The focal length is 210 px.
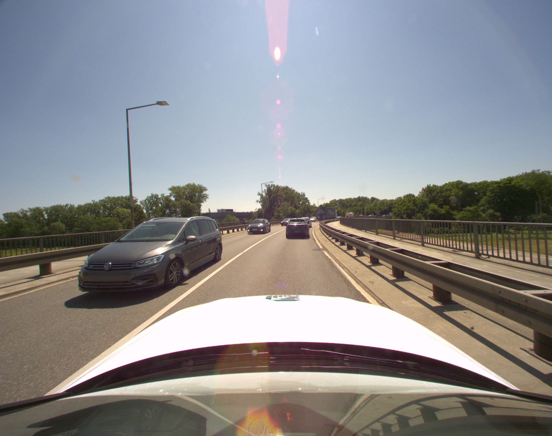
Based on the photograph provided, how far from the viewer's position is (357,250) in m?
7.27

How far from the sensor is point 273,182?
41980mm

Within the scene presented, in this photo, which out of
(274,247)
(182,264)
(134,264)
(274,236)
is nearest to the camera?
(134,264)

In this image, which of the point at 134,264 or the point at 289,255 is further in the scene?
the point at 289,255

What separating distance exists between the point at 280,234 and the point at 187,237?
1275cm

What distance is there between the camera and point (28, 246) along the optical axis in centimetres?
747

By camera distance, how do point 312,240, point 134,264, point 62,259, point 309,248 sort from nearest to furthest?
point 134,264, point 62,259, point 309,248, point 312,240

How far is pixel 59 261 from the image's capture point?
5.80 meters

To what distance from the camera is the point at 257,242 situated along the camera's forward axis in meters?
12.9

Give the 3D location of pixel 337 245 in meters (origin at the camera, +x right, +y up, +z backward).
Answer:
(2.71, -1.33, -9.65)

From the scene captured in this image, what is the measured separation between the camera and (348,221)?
2208 centimetres

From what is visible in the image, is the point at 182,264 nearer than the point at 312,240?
Yes

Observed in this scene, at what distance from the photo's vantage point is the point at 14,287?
4.78 meters

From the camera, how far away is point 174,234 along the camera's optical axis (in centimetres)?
670

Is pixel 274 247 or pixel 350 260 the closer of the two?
pixel 350 260

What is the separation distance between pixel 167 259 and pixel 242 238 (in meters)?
11.1

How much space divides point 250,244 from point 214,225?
4.55 m

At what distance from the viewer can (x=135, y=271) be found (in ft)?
14.6

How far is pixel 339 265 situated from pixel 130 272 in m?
5.36

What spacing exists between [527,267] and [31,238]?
48.4 ft

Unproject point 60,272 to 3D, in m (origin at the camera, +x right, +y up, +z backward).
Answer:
(-6.56, -1.63, -6.17)

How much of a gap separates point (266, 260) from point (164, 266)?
347 cm

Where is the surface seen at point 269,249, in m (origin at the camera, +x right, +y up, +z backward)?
(-0.51, -1.55, -9.80)
